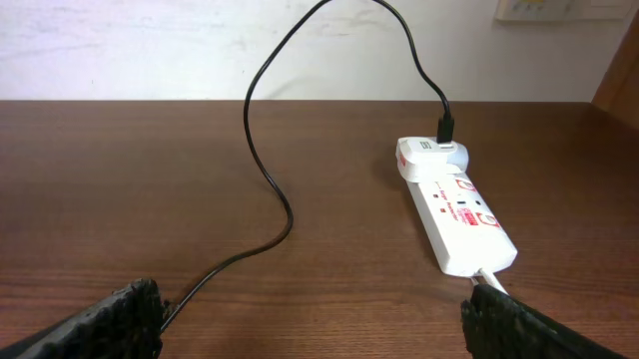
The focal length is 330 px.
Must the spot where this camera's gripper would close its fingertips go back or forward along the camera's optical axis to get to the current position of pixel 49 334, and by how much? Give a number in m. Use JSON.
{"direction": "back", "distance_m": 0.034}

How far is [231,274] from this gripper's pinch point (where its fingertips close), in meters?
0.199

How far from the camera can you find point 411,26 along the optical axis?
0.520 metres

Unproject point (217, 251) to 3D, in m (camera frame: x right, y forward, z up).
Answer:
(-0.091, 0.295, -0.067)

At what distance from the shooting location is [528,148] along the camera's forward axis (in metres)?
0.463

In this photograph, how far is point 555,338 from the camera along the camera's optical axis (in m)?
0.062

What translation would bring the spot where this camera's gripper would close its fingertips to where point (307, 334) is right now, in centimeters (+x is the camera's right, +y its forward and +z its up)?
(-0.7, 13.7, -7.8)

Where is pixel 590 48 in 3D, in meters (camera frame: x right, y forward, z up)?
(0.470, 0.550, 0.223)

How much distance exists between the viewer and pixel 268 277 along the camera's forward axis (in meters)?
0.273

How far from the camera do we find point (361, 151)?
0.445 m

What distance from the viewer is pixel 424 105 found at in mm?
581

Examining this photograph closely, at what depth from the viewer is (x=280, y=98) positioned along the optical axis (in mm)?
582

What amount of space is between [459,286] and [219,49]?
489 millimetres

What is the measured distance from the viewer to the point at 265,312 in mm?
246

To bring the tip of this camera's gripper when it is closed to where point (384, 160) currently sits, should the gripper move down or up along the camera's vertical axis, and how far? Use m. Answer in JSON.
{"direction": "up", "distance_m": 0.059}

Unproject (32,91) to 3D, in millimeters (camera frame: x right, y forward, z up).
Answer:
(-498, 562, 153)

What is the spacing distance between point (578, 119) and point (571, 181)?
228 mm

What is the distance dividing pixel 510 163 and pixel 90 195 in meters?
0.516

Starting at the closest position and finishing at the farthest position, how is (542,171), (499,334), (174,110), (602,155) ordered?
1. (499,334)
2. (542,171)
3. (602,155)
4. (174,110)

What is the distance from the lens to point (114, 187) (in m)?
0.369

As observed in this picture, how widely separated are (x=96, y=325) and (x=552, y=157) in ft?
1.745

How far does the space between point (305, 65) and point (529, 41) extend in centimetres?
38.0

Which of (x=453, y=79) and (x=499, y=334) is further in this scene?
(x=453, y=79)

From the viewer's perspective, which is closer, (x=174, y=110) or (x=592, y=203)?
(x=592, y=203)

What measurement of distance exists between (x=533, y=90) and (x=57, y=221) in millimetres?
741

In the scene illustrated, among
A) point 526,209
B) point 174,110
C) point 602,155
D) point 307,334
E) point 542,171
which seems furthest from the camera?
point 174,110

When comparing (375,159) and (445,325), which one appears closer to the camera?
(445,325)
